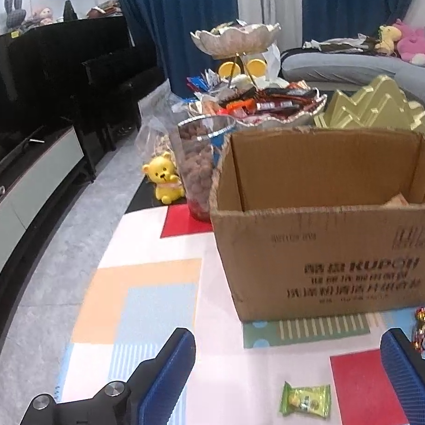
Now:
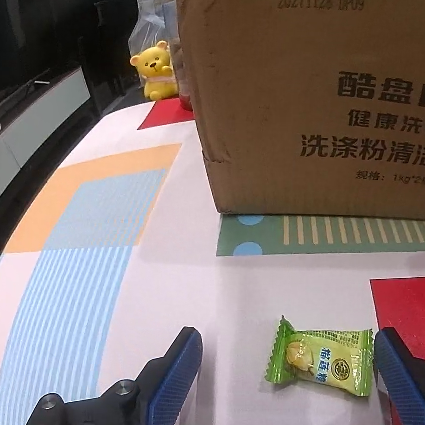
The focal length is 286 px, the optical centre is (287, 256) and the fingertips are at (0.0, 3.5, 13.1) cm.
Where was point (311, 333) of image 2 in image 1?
[299, 389]
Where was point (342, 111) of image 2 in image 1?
[307, 278]
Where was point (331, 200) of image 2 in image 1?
[306, 311]
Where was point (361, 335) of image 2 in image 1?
[324, 387]
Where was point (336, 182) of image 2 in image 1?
[308, 305]
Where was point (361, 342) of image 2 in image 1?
[325, 391]
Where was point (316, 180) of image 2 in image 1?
[296, 305]
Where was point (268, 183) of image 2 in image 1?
[270, 308]
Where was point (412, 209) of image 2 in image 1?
[356, 309]
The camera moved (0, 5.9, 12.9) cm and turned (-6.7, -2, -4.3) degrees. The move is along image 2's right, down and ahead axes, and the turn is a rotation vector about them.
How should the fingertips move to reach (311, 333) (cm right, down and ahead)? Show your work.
Match in image 1: (299, 389)
Lens distortion: too large to triangulate
Depth ≈ 12.1 cm
Right of the camera = (x − centre x) × depth / focal length = (311 − 287) × 12.1 / 286 = 1.0 cm
Down from the camera = (y − centre y) × depth / focal length = (333 − 256) × 12.1 / 286 = 3.3 cm
From the fingertips = (right, down, depth) − fingertips = (1.0, 3.3, 12.1) − (0.0, 3.5, 13.1) = (1.0, -0.2, -1.0) cm
Is that point where the fingertips would close? yes
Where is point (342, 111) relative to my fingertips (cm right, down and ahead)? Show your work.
Match in image 1: (307, 278)
Lens distortion: too large to triangulate
Depth ≈ 11.6 cm
Right of the camera ≈ 2.5 cm
Down from the camera ≈ -6.6 cm
From the fingertips = (right, down, depth) − fingertips = (2.5, -6.6, 11.6) − (0.0, 3.5, 13.1) = (2.5, -10.1, -1.5) cm
Is that point where the fingertips would close? no
